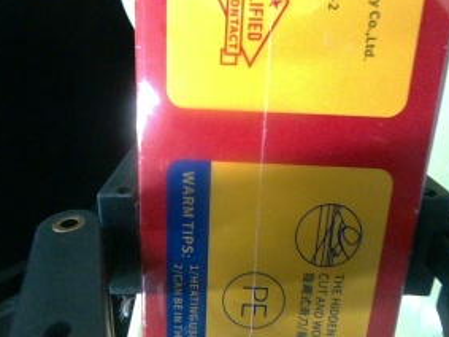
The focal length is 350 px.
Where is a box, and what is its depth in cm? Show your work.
Pixel: (292, 147)
Endpoints: (138, 146), (429, 146)
Span in pixels = 429 - 138 = 291 px
Actual span ≈ 5.4 cm
Depth = focal length * actual span / span in pixels = 350 * 5.4 / 291 = 6.5 cm
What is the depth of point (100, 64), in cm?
84.7
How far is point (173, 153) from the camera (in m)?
0.064
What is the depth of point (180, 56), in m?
0.059
